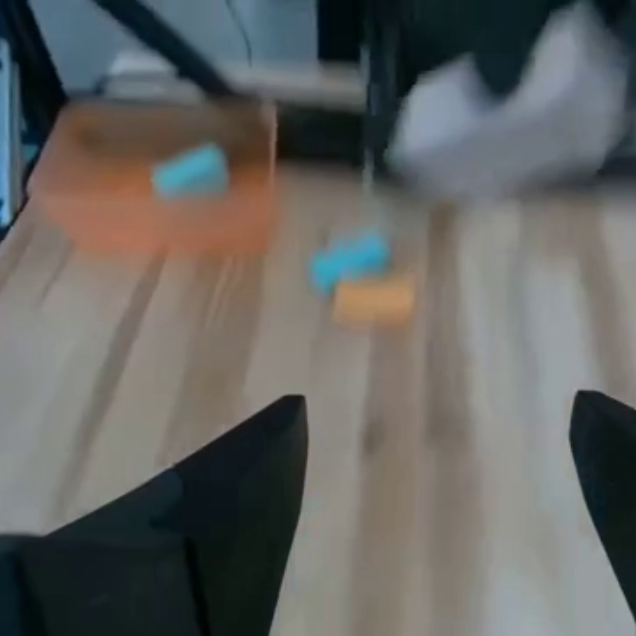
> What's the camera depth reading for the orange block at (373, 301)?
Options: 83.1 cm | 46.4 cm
46.4 cm
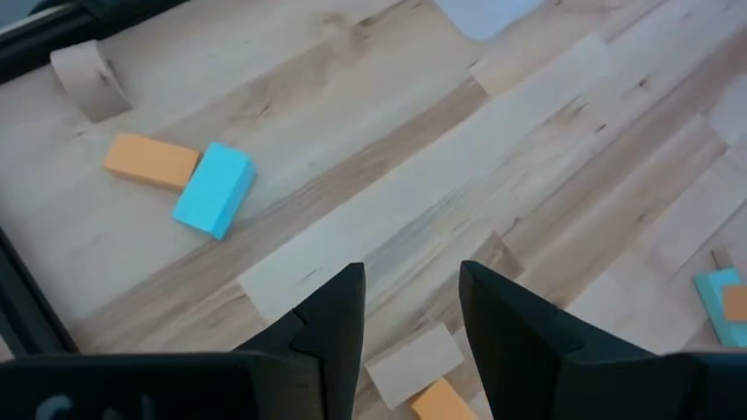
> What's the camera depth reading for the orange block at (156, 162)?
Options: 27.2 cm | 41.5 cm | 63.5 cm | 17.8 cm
27.2 cm
